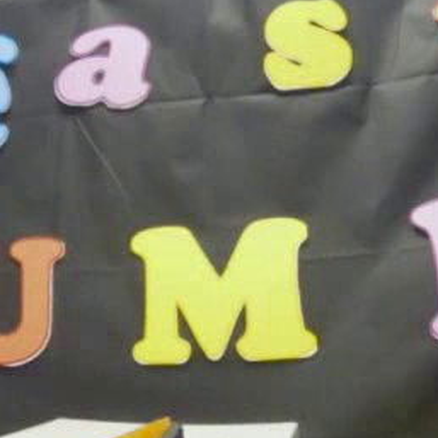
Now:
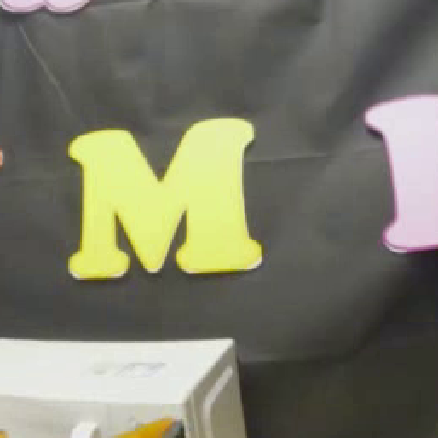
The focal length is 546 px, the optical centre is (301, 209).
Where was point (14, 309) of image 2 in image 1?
[80, 391]
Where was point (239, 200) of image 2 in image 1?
[295, 294]
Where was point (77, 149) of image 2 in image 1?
[138, 243]
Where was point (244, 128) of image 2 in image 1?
[298, 227]
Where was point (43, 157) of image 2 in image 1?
[105, 250]
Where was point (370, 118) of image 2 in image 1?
[416, 217]
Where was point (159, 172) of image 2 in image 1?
[218, 268]
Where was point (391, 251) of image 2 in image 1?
[437, 339]
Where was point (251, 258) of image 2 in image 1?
[307, 347]
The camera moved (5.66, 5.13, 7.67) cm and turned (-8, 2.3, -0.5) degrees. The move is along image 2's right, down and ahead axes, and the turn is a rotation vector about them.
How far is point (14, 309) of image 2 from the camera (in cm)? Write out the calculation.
Same point in image 1: (80, 391)
Lens distortion: too large to triangulate
Depth ≈ 87.0 cm
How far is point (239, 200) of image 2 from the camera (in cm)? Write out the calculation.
Same point in image 1: (295, 294)
Lens distortion: too large to triangulate
Depth ≈ 91.6 cm
